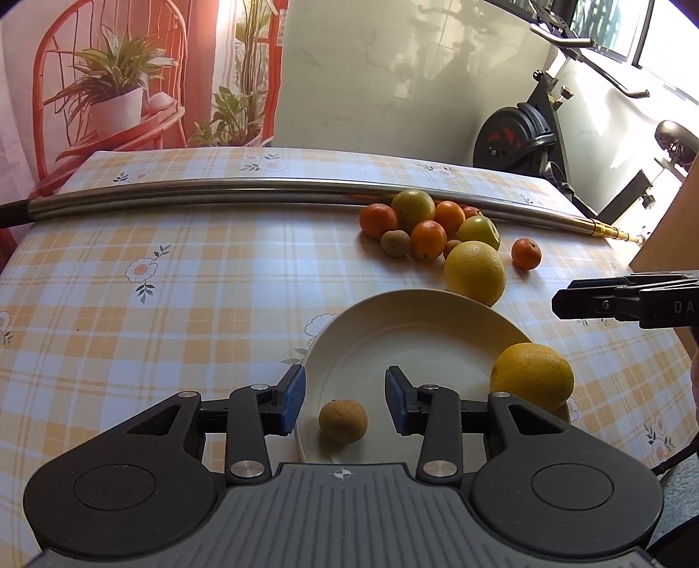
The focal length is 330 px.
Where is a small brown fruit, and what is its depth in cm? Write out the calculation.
Position in the image: (343, 423)
Edge pixels: (318, 422), (367, 422)
Size in the image = 367 - 318 = 49 px
True size ≈ 2.7 cm
Distance = focal length * true size / size in the image = 330 * 2.7 / 49 = 18.2 cm
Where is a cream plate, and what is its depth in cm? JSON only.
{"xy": [442, 338], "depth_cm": 24.9}
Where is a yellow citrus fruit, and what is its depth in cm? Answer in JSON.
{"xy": [532, 371], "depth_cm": 18.4}
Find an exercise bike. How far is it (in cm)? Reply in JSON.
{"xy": [520, 139], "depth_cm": 107.5}
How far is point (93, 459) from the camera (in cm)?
5.1
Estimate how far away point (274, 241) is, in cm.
30.2
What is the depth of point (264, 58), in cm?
85.1
